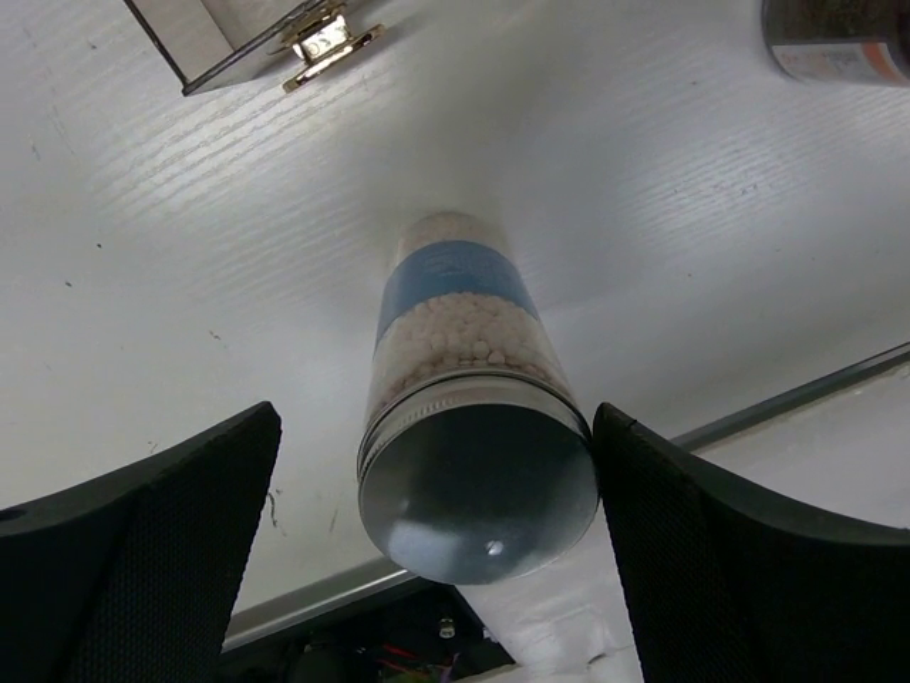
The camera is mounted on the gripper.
> Am I to the right of the silver-grey-capped bottle near (477, 493), meaning I should slide left?
No.
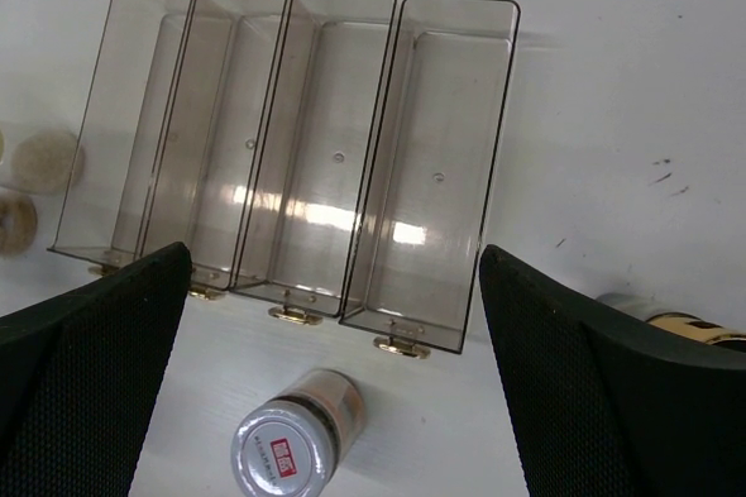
> Am I to the right of the jar near (285, 449), meaning I should slide left?
Yes.
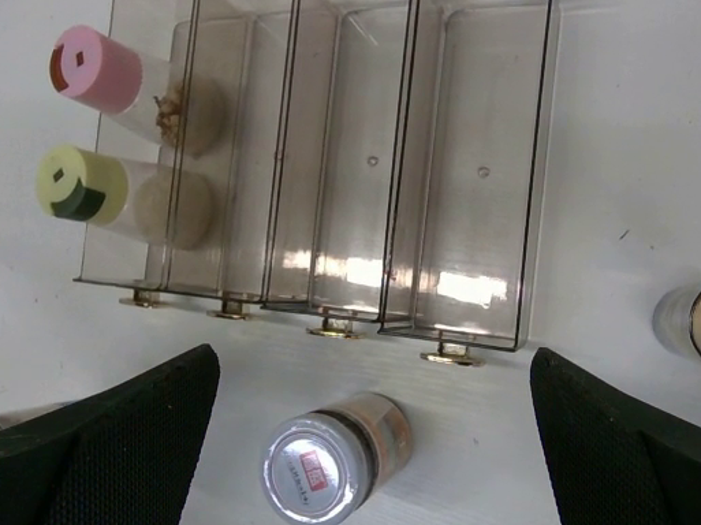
> Am I to the right of the red-marked white lid near (314, 468), meaning I should slide left?
Yes.
